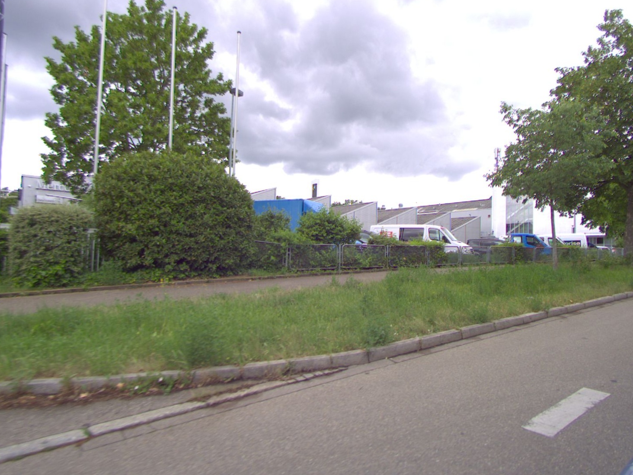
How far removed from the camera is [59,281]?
916 centimetres

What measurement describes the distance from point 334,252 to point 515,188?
19.5ft

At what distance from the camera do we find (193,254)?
11.0 meters

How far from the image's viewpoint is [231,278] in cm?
1158

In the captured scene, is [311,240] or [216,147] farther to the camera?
[216,147]

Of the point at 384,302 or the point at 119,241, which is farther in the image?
the point at 119,241

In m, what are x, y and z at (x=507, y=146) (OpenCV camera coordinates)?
(6.32, -2.91, 14.29)

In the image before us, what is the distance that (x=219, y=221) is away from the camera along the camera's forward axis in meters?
11.3

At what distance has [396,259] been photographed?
16.6m

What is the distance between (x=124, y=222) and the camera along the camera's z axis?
9.95 m

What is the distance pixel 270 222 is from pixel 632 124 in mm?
14846

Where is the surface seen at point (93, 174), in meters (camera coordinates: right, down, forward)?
(-5.73, -1.56, 10.90)

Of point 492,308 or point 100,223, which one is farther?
point 100,223

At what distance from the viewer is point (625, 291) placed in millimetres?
11561

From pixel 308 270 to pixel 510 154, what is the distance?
7.79 m

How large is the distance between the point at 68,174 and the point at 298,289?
1356cm

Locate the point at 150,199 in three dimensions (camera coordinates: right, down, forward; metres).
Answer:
(-4.01, -0.87, 10.29)

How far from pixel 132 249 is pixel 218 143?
10287 millimetres

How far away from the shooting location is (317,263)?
13997mm

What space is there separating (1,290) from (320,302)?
6412 mm

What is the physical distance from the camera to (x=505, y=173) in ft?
45.6

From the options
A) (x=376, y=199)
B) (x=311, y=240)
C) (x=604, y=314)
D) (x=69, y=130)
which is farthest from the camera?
(x=376, y=199)

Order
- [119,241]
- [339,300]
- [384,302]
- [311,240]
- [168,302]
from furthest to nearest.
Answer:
[311,240]
[119,241]
[384,302]
[339,300]
[168,302]
